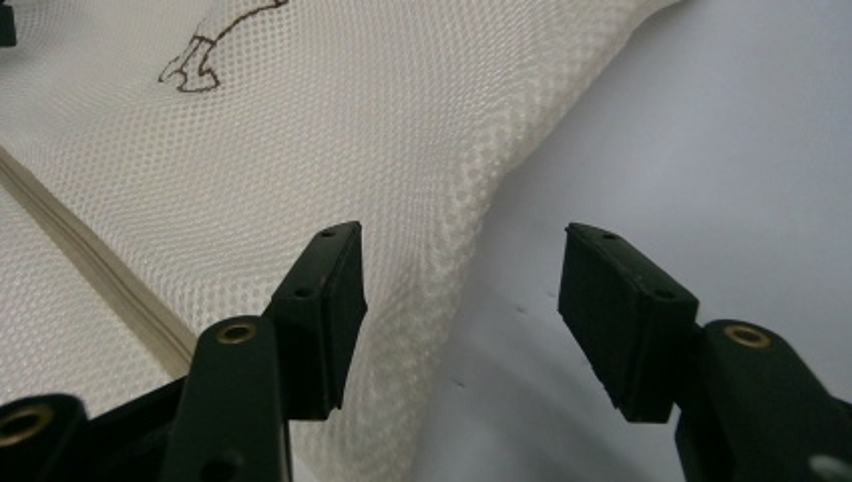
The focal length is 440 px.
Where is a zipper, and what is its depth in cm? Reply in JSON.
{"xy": [145, 316], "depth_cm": 16.7}
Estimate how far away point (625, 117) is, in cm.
15.5
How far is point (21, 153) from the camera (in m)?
0.235
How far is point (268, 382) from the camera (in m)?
0.060
